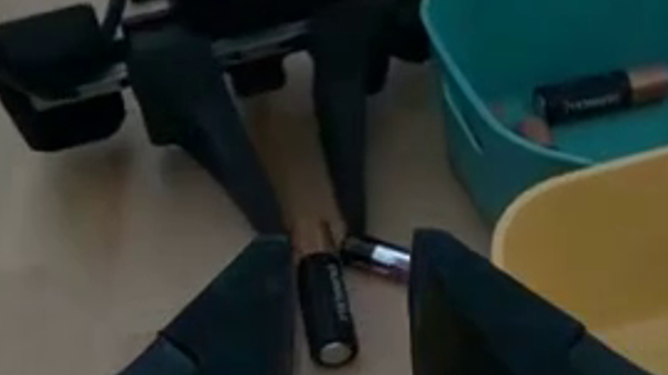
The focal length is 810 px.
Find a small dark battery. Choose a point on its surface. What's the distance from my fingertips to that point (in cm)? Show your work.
Where the fingertips would meet: at (337, 263), depth ≈ 10.9 cm
Small dark battery: at (319, 271), depth ≈ 24.8 cm
Ahead = object depth - fingertip depth = 24.8 - 10.9 = 13.9 cm
Right of the fingertips ≈ 0.8 cm
Down from the fingertips ≈ 2.6 cm
Straight-line distance = √(ahead² + right² + down²) = √(13.9² + 0.8² + 2.6²) = 14.2 cm
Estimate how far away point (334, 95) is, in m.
0.269
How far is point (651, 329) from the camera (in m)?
0.223
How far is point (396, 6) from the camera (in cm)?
29.2
